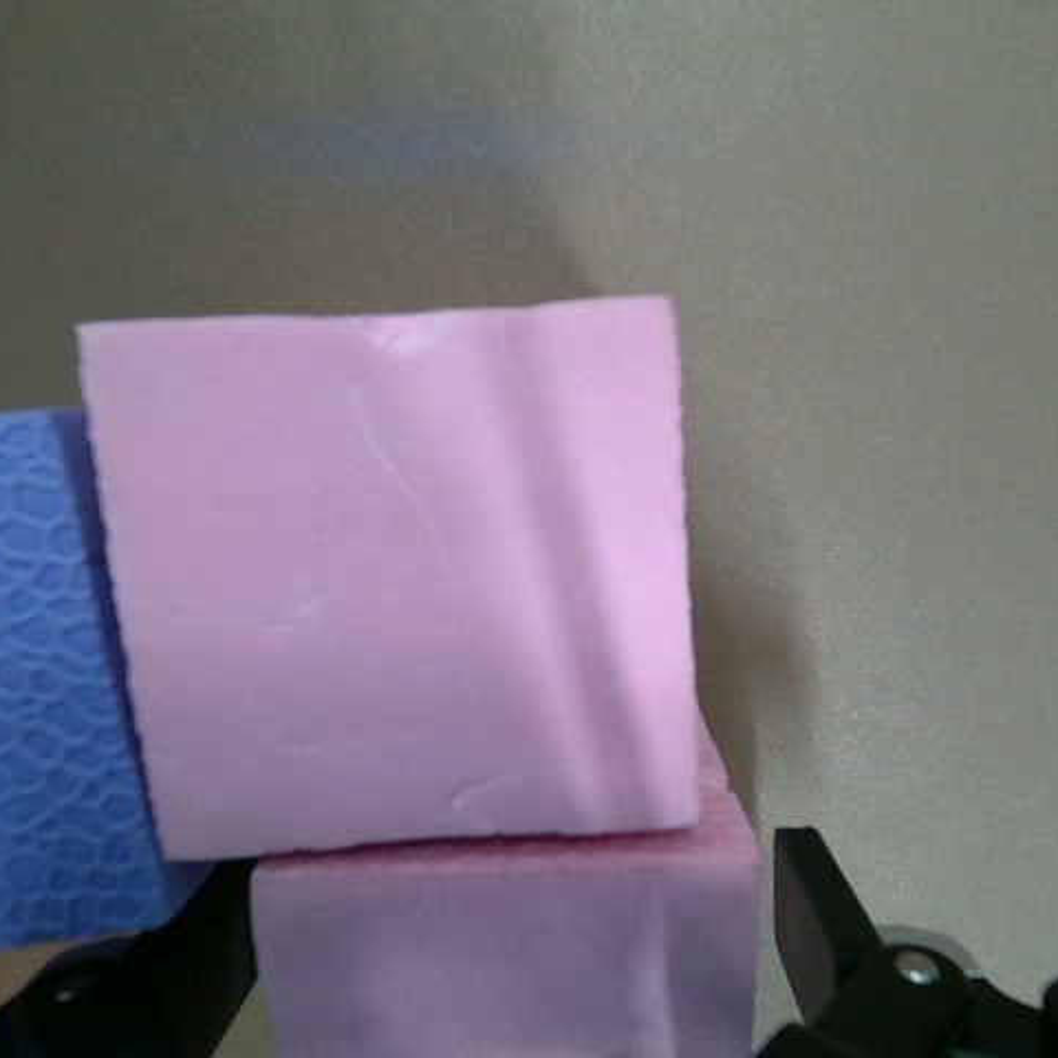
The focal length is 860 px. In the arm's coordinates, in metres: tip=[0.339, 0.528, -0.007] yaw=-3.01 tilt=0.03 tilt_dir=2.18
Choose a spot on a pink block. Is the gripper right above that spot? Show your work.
Pink block: pixel (395, 530)
Going straight down, the gripper lands at: (524, 842)
Offset right in the picture ≈ -0.010 m
Offset up in the picture ≈ 0.071 m
Picture right, in the arm's axes = (cos(yaw), sin(yaw)) = (cos(-3.01), sin(-3.01)) = (-0.991, -0.131)
Picture up, in the arm's axes = (-sin(yaw), cos(yaw)) = (0.131, -0.991)
Move = offset right × picture right + offset up × picture up = -0.010 × (-0.991, -0.131) + 0.071 × (0.131, -0.991) = (0.019, -0.069) m
Target = tip + move = (0.339, 0.528) + (0.019, -0.069) = (0.358, 0.459) m
Length of the move = √(0.019² + (-0.069)²) = 0.072 m
Lined up (within 0.02 m)? 0.072 ≥ 0.02, so no
